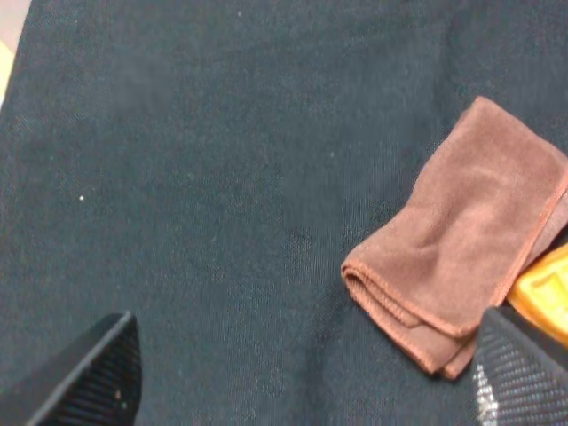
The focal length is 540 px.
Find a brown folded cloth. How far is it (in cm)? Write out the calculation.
Position in the image: (466, 240)
Endpoints: (388, 335), (538, 136)
Span in the image = √((538 - 388)² + (335 - 136)²) = 249 px
Actual span ≈ 16.4 cm
Depth = focal length × actual span / span in the image = 540 × 16.4 / 249 = 35.6 cm
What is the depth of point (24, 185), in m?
0.373
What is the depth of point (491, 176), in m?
0.342
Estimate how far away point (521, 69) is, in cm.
40.3
